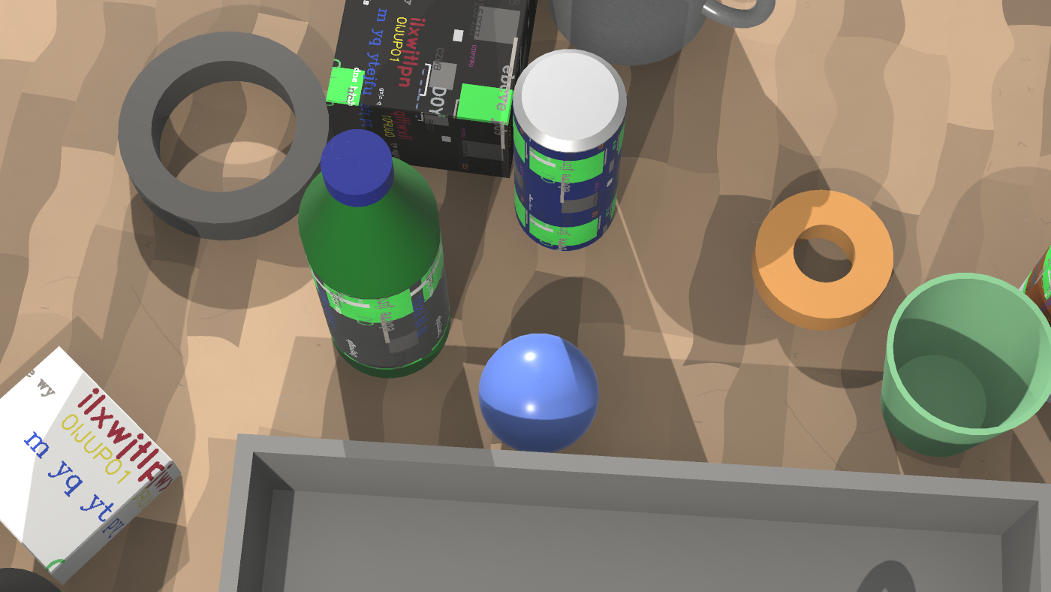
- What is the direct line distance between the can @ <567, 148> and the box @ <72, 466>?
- ~11.5 inches
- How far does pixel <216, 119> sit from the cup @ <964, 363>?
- approx 16.4 inches
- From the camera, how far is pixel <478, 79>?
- It's roughly 37.0 inches from the lens.
